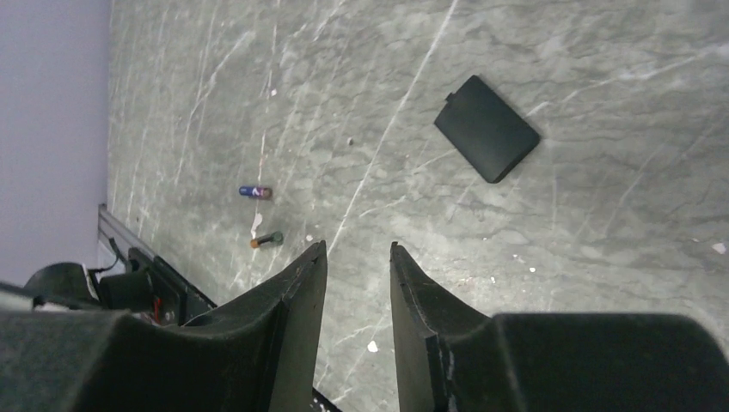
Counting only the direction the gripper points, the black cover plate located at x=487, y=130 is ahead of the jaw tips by 3.5 in.
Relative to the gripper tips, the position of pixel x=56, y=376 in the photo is lower.
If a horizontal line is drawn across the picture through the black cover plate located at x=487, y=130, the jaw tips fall below it.
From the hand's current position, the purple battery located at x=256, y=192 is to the left.
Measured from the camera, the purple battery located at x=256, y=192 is 14.3 in away.
